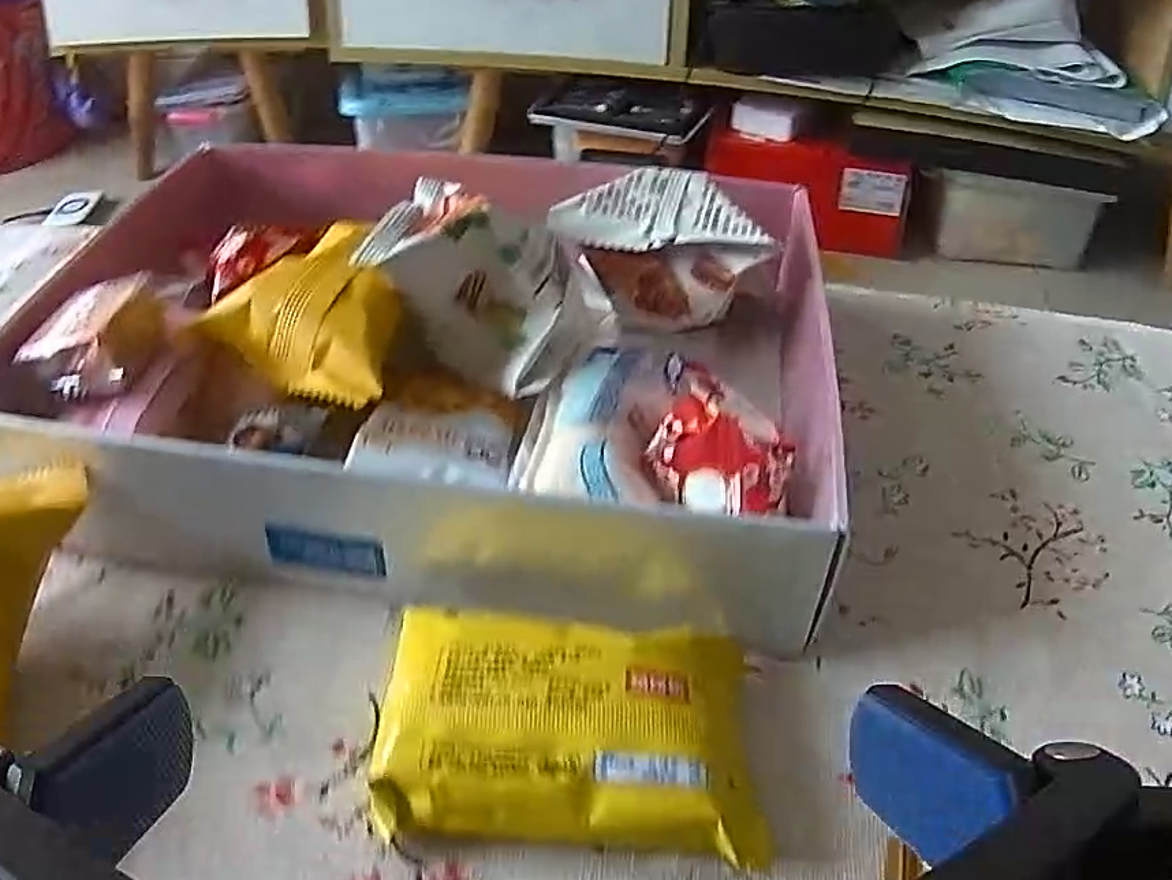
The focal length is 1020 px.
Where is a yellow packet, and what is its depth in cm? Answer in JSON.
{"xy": [515, 724], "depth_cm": 21.3}
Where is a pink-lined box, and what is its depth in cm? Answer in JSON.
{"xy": [174, 503], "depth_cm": 25.7}
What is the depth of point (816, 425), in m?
0.28
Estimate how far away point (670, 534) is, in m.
0.23
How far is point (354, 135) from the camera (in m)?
1.26
